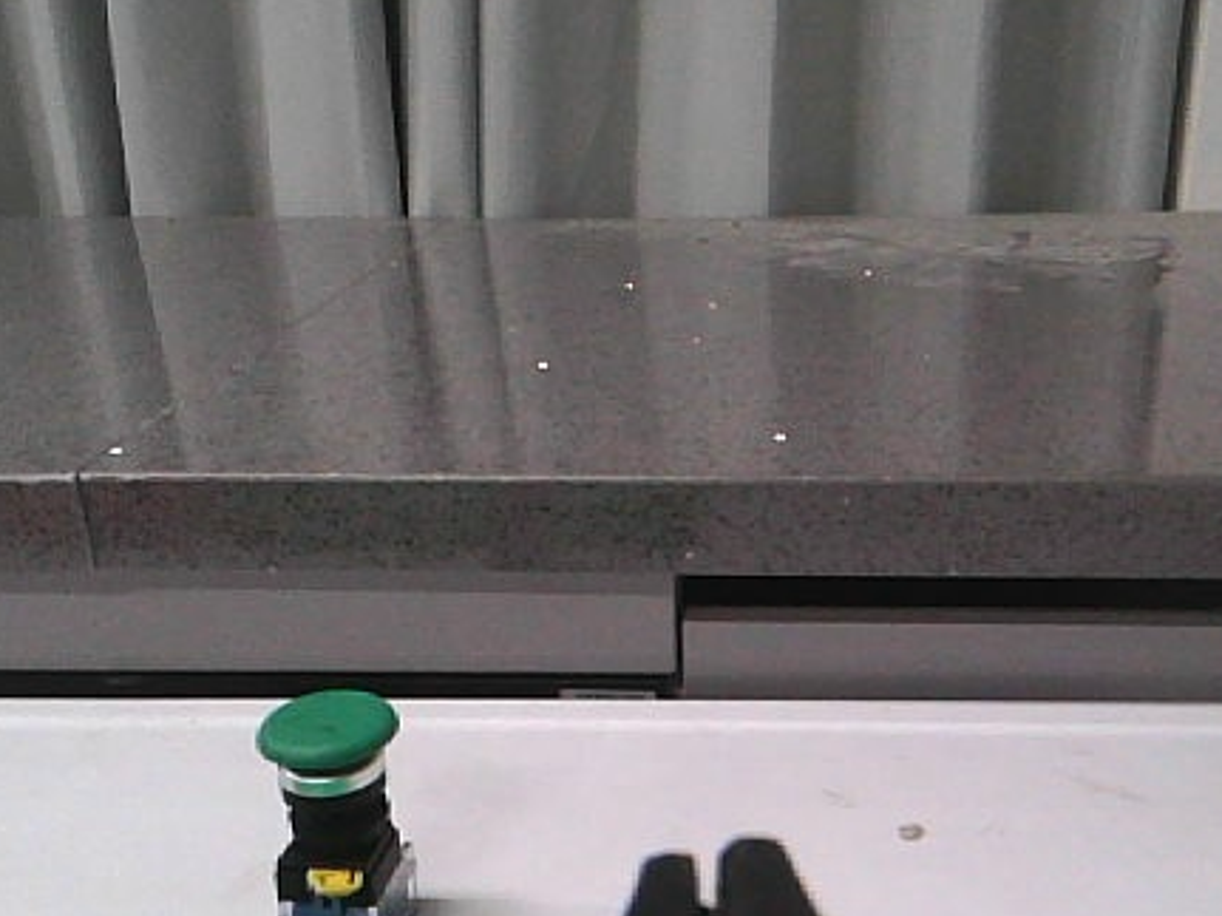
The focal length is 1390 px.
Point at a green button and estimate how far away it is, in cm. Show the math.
Position in the image: (333, 730)
Endpoints: (259, 731), (395, 731)
Span in the image = 395 − 259 = 136 px
True span ≈ 3.7 cm
Distance from the camera = focal length × true span ÷ span in the image = 1390 × 3.7 ÷ 136 = 37.8 cm
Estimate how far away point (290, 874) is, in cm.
39.9
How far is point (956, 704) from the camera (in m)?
0.552
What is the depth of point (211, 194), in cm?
101.8
